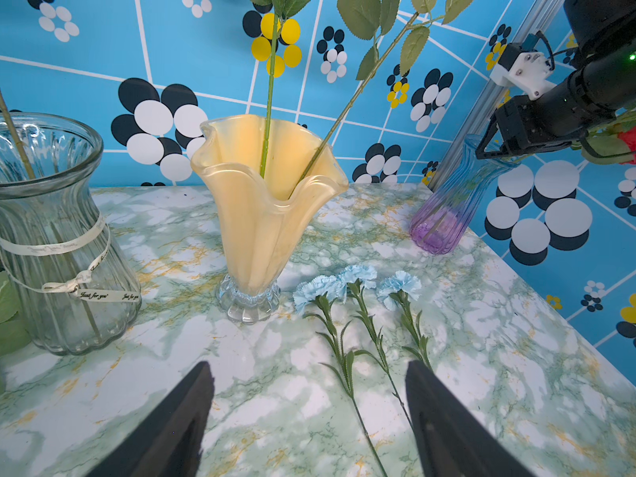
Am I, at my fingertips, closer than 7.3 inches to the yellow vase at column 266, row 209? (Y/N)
Y.
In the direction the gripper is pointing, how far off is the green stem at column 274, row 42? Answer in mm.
292 millimetres.
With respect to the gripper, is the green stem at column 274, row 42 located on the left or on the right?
Left.
